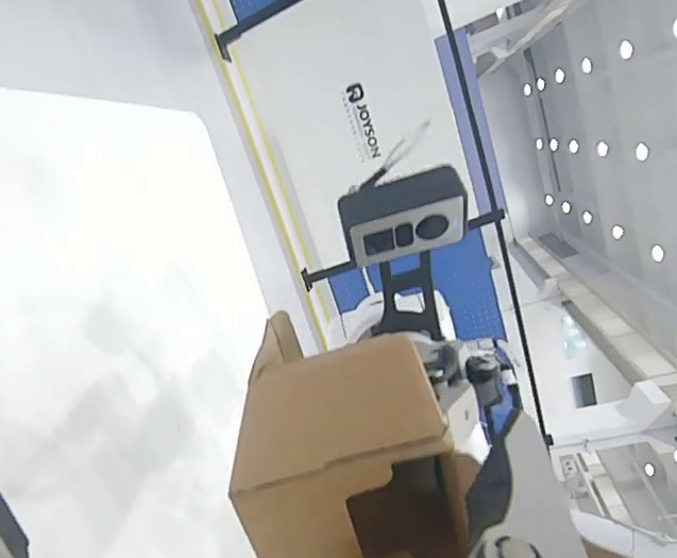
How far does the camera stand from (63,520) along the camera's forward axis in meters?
0.277

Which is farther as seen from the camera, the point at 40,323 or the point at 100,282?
the point at 100,282

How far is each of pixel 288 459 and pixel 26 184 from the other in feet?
0.975

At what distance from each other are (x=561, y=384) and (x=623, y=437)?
878 millimetres

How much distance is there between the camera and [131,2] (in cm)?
211.4

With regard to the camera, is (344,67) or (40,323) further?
(344,67)

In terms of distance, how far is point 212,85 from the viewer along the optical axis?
108.56 inches

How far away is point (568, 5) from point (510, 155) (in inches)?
67.52

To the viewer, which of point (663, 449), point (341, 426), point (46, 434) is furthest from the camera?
point (663, 449)

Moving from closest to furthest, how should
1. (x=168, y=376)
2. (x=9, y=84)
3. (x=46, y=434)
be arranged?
1. (x=46, y=434)
2. (x=168, y=376)
3. (x=9, y=84)

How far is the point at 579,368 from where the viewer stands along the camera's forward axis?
637.0cm

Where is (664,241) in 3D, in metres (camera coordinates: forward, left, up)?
(5.981, -3.350, 0.352)

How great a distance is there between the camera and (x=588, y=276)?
22.393ft

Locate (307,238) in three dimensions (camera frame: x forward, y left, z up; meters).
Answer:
(3.248, 0.191, 0.243)

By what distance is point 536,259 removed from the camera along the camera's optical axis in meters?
6.980

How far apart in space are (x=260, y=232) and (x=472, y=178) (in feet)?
3.752

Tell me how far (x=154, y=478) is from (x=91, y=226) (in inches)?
8.51

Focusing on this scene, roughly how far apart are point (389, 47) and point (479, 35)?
3.627 meters

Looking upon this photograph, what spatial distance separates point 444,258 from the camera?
120.37 inches

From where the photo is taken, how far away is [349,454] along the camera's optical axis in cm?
17.3

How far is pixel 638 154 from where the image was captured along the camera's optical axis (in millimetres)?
6109

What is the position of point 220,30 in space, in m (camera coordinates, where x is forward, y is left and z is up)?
(3.088, 0.669, 1.391)

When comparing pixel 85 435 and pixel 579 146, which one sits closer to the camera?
pixel 85 435
